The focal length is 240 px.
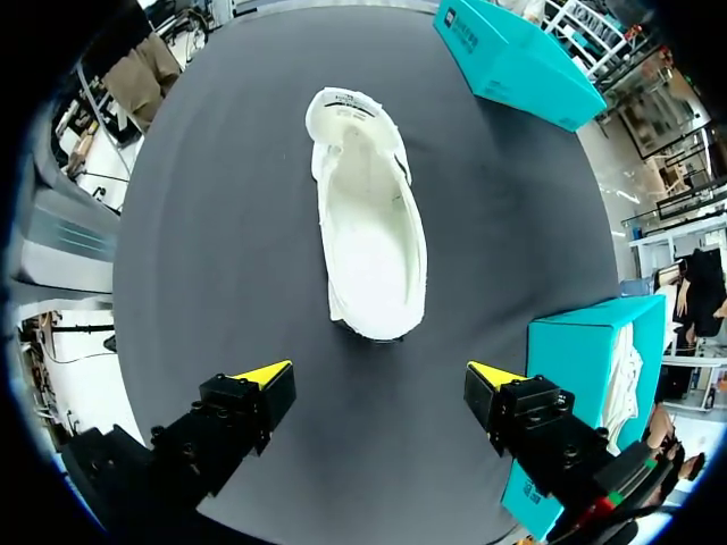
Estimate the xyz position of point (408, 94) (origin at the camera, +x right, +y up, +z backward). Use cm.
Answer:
(4.3, 29.4, -29.5)

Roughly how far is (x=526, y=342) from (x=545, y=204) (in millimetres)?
219

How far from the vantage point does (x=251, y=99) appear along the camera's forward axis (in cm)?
26.2

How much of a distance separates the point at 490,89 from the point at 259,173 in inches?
15.94

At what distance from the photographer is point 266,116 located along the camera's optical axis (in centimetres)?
26.3

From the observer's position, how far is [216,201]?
0.798 ft

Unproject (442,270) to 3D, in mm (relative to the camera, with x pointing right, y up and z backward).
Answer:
(71, 10, -271)

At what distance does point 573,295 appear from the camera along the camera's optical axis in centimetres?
29.8

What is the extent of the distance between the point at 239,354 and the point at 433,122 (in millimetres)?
407

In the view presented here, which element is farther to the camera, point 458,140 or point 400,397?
point 458,140

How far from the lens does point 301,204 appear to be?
0.26 metres

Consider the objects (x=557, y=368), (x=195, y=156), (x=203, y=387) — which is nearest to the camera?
(x=203, y=387)

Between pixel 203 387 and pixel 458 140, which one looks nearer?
pixel 203 387

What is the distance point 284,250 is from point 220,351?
146 mm

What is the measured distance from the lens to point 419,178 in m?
0.28

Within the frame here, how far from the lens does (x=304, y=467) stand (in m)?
0.23

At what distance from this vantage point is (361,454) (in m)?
0.24
